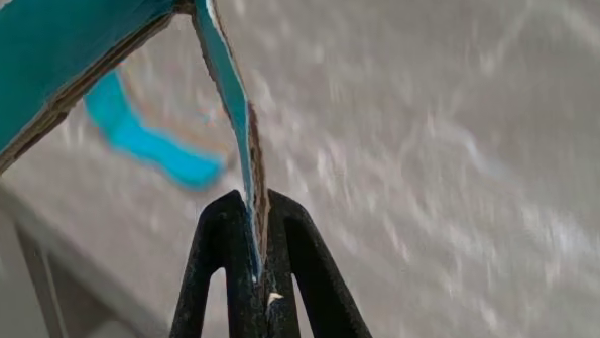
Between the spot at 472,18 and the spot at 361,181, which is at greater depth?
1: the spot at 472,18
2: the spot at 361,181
1
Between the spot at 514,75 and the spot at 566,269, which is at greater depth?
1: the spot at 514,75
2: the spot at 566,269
1
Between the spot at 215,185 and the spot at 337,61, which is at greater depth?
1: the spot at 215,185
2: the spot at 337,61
2
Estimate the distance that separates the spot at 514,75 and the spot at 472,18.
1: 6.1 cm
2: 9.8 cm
1
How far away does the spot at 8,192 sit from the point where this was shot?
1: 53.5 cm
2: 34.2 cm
2
